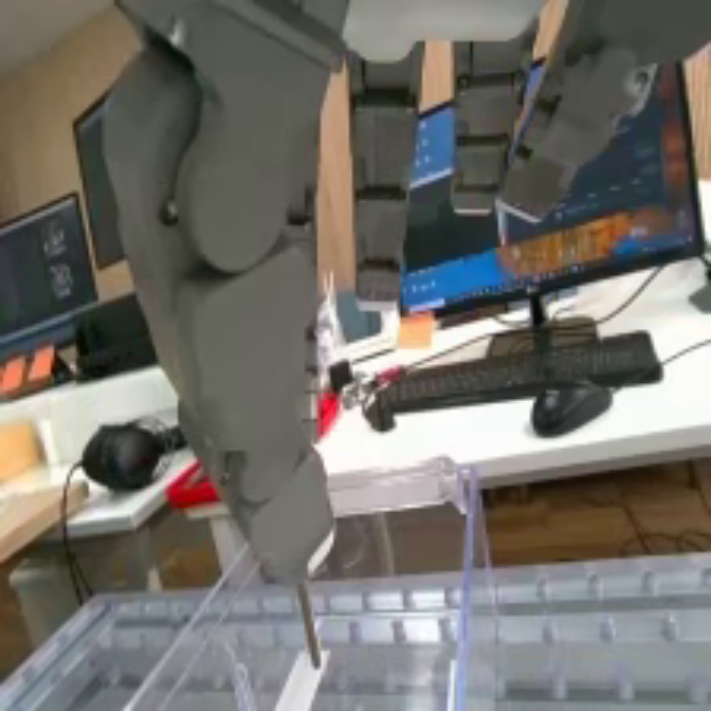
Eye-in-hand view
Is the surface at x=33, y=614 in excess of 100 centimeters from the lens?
yes
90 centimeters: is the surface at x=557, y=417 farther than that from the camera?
no
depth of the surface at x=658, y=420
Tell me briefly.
That's 48.5 centimeters.
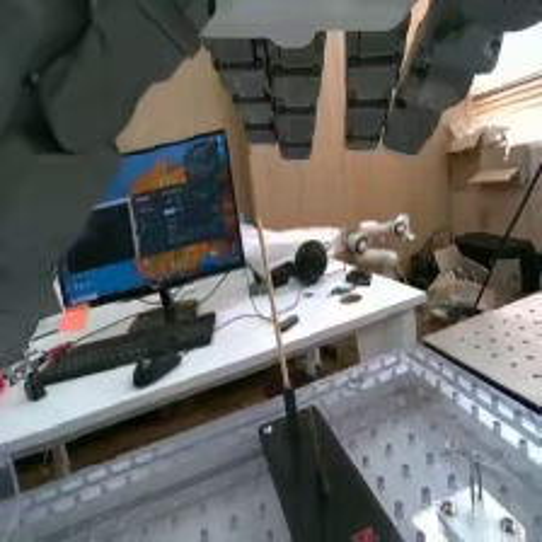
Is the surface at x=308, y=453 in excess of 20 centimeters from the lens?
yes
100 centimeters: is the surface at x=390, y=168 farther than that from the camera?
yes
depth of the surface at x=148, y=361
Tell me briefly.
That's 69.6 centimeters.
